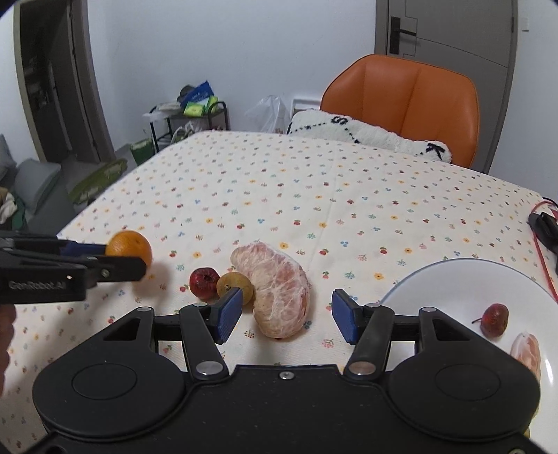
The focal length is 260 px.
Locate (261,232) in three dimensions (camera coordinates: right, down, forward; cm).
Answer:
(-2.5, 0.1, 25.2)

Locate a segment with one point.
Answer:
(527, 353)

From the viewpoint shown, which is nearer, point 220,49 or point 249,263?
point 249,263

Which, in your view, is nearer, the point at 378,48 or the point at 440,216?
the point at 440,216

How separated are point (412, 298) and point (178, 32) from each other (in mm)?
2172

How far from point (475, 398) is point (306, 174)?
0.323 m

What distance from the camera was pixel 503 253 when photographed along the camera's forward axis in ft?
0.704

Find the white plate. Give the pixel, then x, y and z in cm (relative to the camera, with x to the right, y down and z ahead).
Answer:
(453, 279), at (12.3, 3.6, 16.1)

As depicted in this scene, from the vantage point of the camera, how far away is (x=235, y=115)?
1.767 metres

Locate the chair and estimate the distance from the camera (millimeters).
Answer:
(412,101), 608 millimeters

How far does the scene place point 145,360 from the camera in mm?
54

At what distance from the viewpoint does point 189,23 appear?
134.5cm

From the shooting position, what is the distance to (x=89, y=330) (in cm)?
16.2

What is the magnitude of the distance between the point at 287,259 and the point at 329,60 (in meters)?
1.565

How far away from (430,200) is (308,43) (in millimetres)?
1487

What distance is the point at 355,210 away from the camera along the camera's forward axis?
279mm

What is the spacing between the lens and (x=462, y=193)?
0.307m

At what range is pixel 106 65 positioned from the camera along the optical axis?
66.27 inches

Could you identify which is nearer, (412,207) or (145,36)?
(412,207)

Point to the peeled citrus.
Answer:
[279, 290]

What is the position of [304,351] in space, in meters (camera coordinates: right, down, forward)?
(0.012, 0.081, 0.161)
